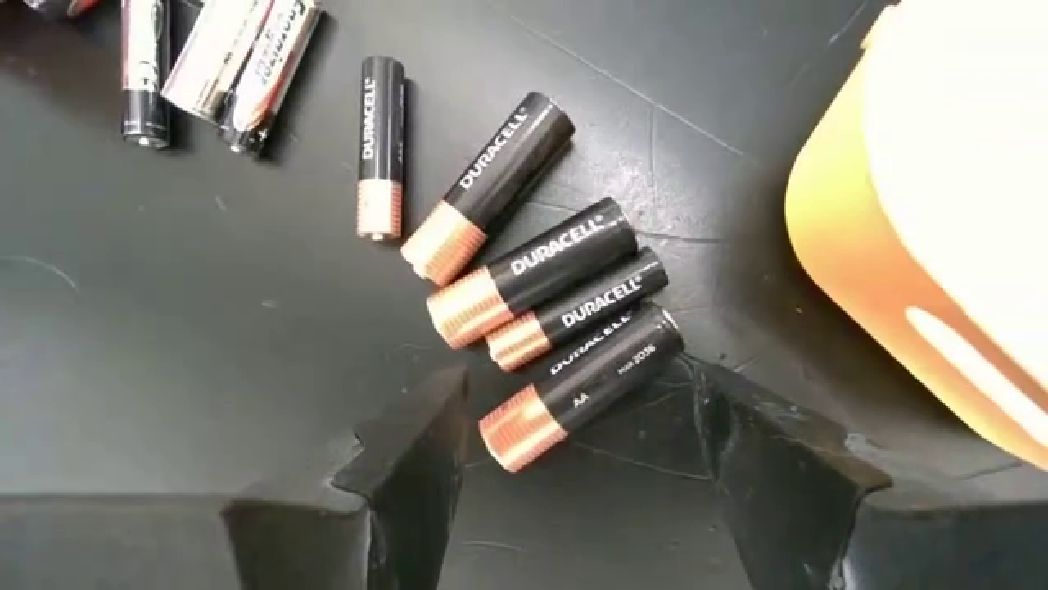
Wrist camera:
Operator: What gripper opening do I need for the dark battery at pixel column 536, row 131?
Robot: 1.3 cm.
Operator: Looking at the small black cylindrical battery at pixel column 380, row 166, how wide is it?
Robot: 1.0 cm.
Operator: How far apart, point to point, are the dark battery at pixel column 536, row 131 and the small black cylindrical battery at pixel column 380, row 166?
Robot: 3.9 cm.
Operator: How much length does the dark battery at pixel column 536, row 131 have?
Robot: 5.1 cm.
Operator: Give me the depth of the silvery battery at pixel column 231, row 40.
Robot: 13.5 cm.
